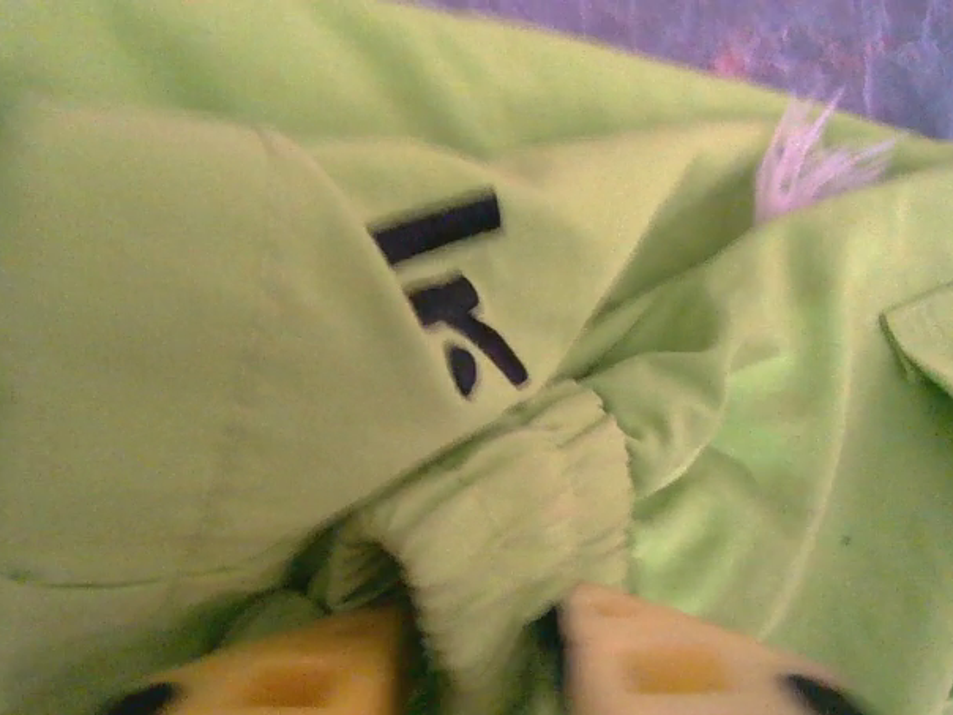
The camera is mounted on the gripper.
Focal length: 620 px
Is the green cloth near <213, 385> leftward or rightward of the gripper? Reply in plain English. The green cloth near <213, 385> lies to the gripper's left.
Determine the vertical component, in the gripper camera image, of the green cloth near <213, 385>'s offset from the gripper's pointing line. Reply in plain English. In the end effector frame, the vertical misalignment between the approach axis and the green cloth near <213, 385> is 41 mm up.
